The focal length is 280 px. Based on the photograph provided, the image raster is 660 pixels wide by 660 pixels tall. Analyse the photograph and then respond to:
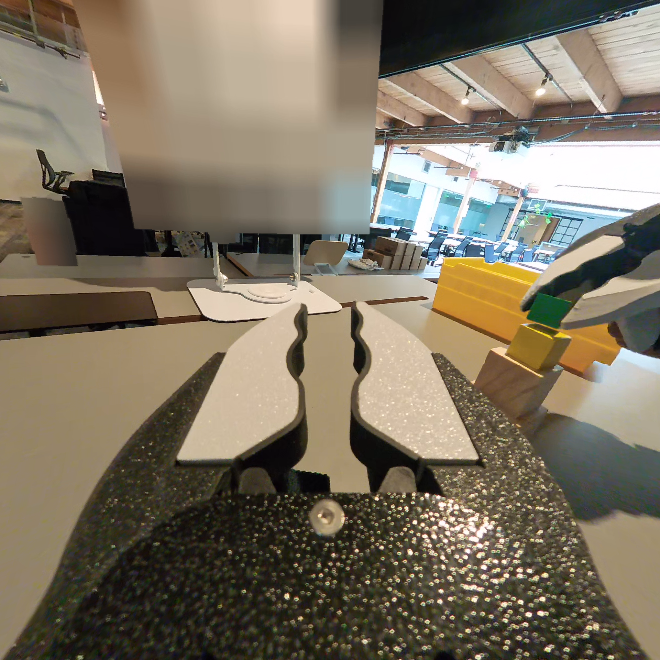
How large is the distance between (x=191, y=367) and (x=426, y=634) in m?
0.278

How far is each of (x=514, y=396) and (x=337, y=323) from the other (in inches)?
10.19

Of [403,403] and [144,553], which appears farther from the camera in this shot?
[403,403]

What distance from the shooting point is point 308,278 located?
61.4cm

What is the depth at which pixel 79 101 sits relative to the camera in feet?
15.961

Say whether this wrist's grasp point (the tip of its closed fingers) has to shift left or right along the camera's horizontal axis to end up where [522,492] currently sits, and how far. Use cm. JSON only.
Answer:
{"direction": "right", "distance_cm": 4.0}

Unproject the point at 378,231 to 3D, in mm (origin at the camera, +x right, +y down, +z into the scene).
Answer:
(585, -1177, 3308)

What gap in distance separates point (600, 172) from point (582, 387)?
7.002 m

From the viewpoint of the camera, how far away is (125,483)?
58 mm

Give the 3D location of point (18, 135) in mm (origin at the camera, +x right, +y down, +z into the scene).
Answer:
(-5254, -3287, 4674)

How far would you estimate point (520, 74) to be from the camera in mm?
4178

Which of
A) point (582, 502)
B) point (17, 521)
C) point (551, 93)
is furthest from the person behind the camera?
point (551, 93)

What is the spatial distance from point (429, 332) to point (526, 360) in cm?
25.5

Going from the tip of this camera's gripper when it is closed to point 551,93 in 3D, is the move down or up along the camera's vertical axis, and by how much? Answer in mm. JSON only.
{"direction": "up", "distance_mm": 3872}

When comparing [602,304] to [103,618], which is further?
[602,304]

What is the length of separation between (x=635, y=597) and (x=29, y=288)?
62.8 cm

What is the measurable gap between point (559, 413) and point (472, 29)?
3.314 meters

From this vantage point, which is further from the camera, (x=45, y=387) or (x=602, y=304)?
(x=45, y=387)

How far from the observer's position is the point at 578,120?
4.706 metres

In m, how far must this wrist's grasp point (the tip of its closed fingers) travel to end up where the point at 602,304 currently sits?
0.176

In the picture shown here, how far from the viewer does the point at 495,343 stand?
466mm

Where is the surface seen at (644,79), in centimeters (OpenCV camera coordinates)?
(424.2, -337.4, 373.6)

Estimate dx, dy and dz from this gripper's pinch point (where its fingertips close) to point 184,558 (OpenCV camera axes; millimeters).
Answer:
(-23, 46, -99)

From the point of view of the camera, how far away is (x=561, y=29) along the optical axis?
2.086 m

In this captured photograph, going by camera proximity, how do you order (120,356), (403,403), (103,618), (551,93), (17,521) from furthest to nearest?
(551,93) → (120,356) → (17,521) → (403,403) → (103,618)

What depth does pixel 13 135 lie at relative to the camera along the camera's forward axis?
464.8cm

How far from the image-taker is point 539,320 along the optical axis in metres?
0.200
